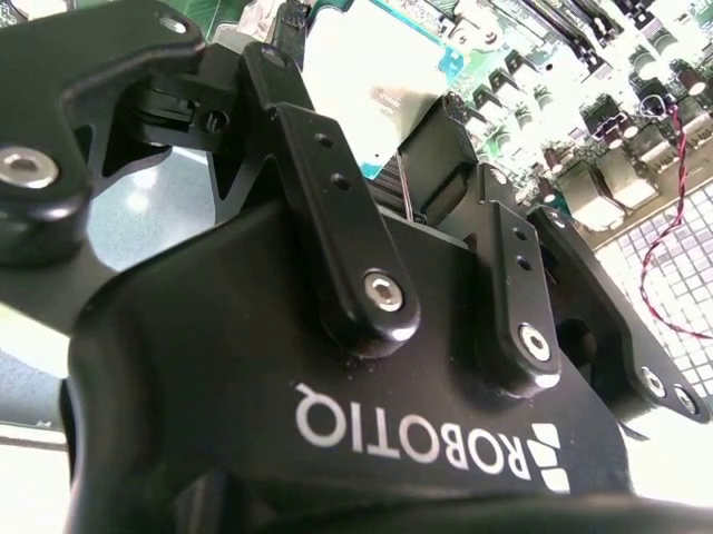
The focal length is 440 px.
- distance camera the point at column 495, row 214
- Approximately 0.112 m.
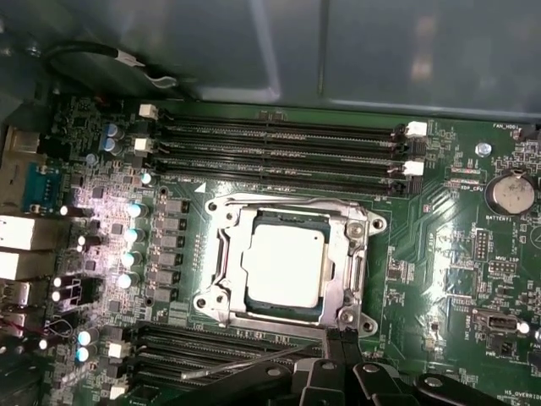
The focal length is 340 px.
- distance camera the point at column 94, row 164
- Approximately 0.207 m.
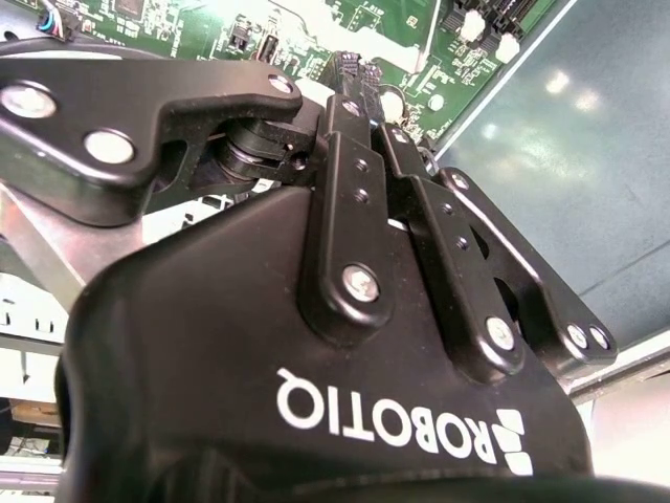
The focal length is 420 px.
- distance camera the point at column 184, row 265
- Approximately 0.067 m.
